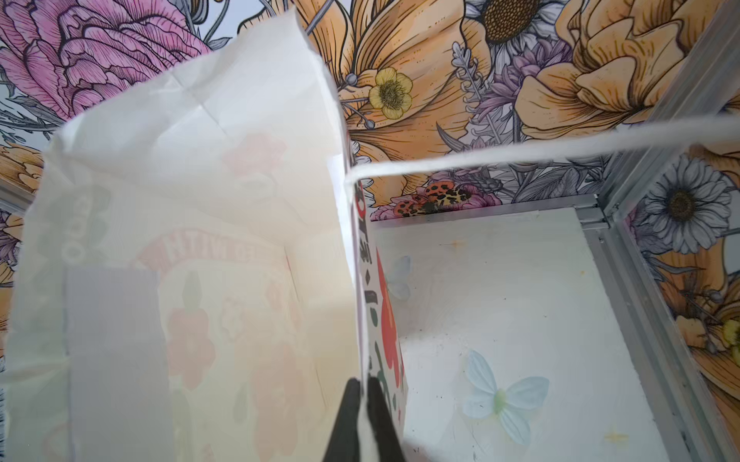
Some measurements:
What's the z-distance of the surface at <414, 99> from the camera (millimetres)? 351
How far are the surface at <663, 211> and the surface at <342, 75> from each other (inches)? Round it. 20
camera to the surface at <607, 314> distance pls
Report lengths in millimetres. 367
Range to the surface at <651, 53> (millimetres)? 290
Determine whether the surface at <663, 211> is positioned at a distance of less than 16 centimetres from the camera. no
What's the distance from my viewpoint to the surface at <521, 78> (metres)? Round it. 0.32
